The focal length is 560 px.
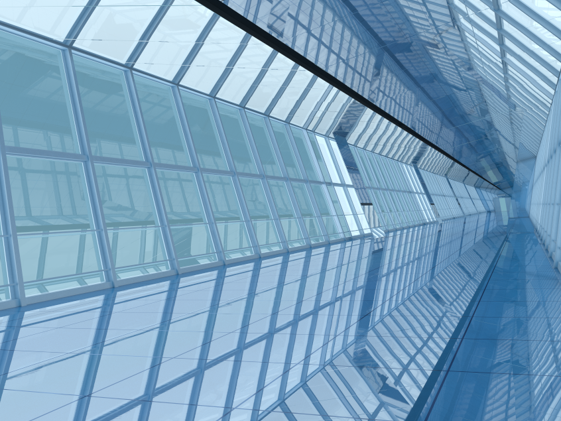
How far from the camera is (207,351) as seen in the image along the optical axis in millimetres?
4902

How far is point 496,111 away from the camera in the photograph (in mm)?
19527

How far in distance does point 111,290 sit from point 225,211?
92.9ft

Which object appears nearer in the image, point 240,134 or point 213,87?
point 213,87

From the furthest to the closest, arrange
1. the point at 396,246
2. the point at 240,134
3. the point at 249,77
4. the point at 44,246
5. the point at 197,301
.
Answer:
1. the point at 44,246
2. the point at 240,134
3. the point at 396,246
4. the point at 249,77
5. the point at 197,301

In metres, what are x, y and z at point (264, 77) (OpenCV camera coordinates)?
(-0.32, -2.73, 11.64)

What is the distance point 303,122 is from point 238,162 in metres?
18.5

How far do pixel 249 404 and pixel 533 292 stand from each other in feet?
15.3

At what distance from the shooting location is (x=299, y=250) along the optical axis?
1813 cm

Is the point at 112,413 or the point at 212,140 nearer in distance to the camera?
the point at 112,413

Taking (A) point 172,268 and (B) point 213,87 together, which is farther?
(B) point 213,87

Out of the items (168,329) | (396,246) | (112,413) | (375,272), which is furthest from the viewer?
(396,246)

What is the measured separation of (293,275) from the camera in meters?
10.5

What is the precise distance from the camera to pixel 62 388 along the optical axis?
13.3 feet

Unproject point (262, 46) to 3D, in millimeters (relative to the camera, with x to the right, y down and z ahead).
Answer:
(-285, -2524, 8593)

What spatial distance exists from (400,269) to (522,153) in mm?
12867

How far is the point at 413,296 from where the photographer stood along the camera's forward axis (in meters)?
7.29

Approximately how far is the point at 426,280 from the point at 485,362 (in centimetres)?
474

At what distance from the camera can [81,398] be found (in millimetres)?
3827

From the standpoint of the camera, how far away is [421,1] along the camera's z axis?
800cm

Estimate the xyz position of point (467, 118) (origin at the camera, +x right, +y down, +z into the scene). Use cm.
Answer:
(645, -311, 1944)

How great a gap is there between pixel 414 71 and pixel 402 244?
7267 millimetres

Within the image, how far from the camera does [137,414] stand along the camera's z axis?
3.46 meters
